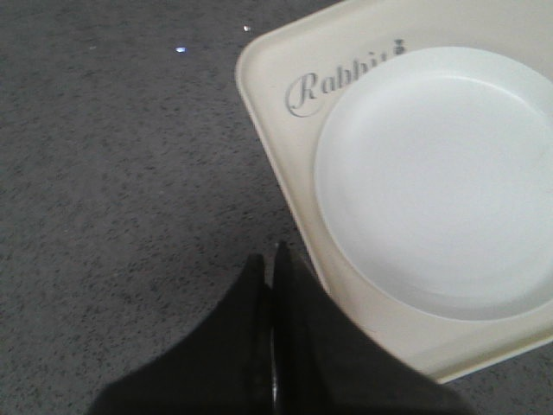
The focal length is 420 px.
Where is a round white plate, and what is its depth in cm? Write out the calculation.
Location: (435, 160)
Edge pixels: (433, 48), (433, 314)
Size in pixels = 314 - 48 = 266 px
Real size ~ 18.1 cm
Distance = focal length * real size / size in pixels = 420 * 18.1 / 266 = 28.6 cm
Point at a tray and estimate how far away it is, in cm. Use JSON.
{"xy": [295, 71], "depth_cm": 33.1}
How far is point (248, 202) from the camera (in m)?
0.312
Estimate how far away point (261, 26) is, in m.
0.347
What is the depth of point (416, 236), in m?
0.289
